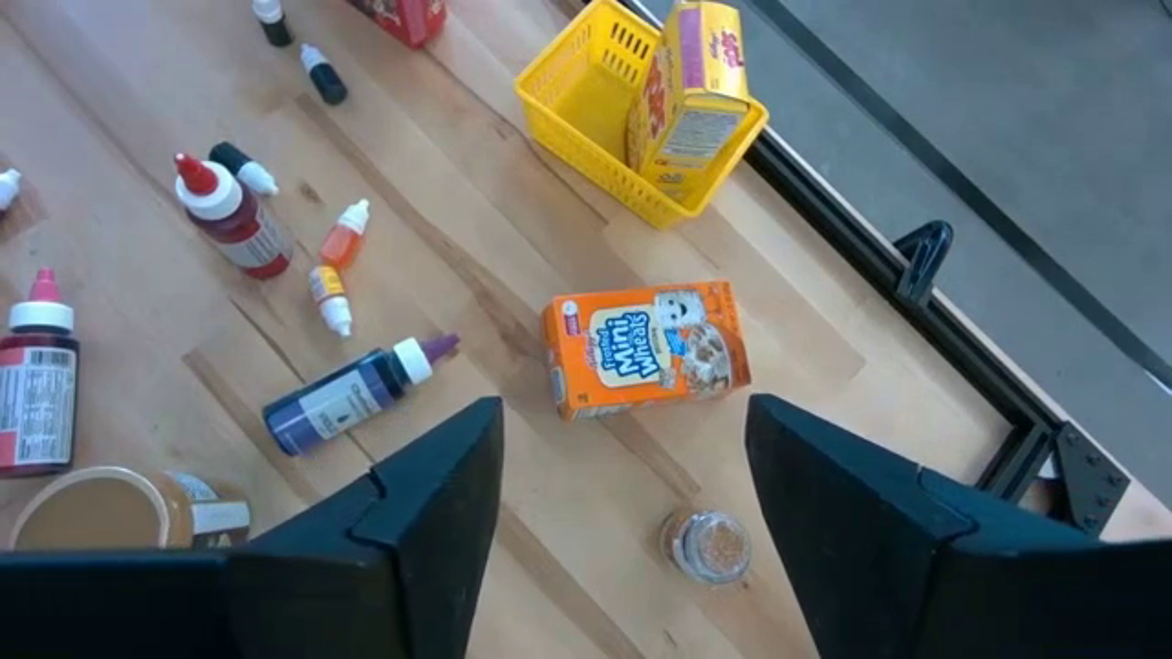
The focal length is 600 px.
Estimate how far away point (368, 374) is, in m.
0.351
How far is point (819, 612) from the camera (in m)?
0.083
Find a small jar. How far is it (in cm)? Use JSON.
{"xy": [707, 542], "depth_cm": 33.4}
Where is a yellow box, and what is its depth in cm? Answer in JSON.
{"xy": [693, 83], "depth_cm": 33.7}
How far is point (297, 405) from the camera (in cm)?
33.9
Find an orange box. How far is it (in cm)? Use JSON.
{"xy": [645, 348], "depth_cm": 37.6}
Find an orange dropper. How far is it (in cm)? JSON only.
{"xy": [345, 233], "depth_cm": 39.1}
